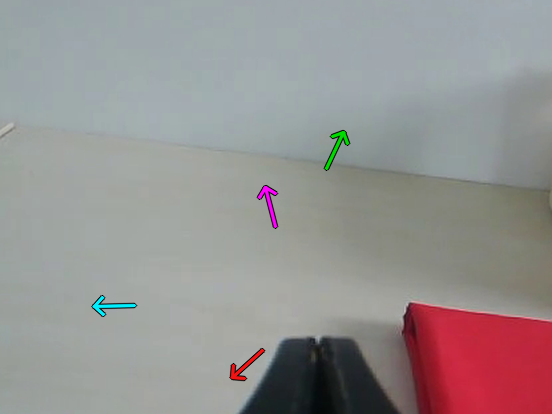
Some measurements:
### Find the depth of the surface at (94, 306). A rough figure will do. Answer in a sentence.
Seen from the camera, the surface at (94, 306) lies at a depth of 43 cm.

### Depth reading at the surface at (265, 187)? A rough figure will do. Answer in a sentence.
The z-distance from the camera to the surface at (265, 187) is 60 cm.

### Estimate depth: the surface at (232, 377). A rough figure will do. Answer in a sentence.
The camera sees the surface at (232, 377) at a depth of 38 cm.

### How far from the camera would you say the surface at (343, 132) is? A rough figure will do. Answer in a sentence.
The picture puts the surface at (343, 132) at a depth of 64 cm.

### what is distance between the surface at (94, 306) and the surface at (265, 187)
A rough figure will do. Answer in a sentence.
A straight line from the surface at (94, 306) to the surface at (265, 187) would be 22 cm long.

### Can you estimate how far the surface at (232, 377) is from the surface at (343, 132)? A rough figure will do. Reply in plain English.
Straight-line distance, the surface at (343, 132) to the surface at (232, 377): 33 cm.

